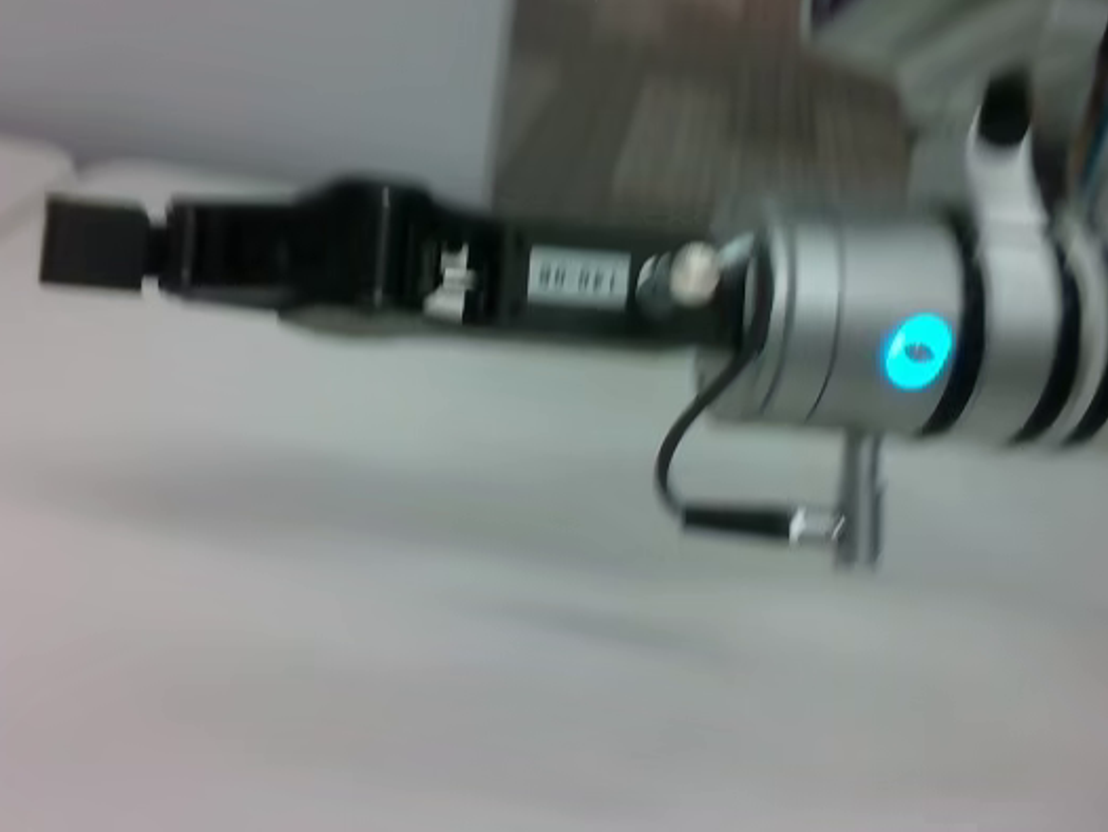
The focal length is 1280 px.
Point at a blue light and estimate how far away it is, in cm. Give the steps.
Position in the image: (919, 347)
Endpoints: (890, 381), (946, 324)
Span in the image = sqrt((946 - 890)**2 + (381 - 324)**2) = 80 px
Real span ~ 1.7 cm
Distance = focal length * real span / span in the image = 1280 * 1.7 / 80 = 27.2 cm
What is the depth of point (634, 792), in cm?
34.6
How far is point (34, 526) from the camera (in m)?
0.41
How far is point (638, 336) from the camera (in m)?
0.30
